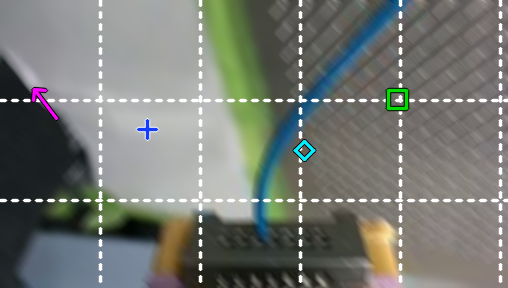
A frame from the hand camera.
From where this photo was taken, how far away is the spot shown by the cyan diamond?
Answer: Maybe 495 mm.
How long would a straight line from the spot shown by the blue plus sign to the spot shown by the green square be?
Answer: Around 272 mm.
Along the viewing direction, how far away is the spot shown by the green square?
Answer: About 409 mm from the camera.
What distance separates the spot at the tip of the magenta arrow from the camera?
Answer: Approximately 600 mm.
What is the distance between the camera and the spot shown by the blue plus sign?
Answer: About 554 mm.
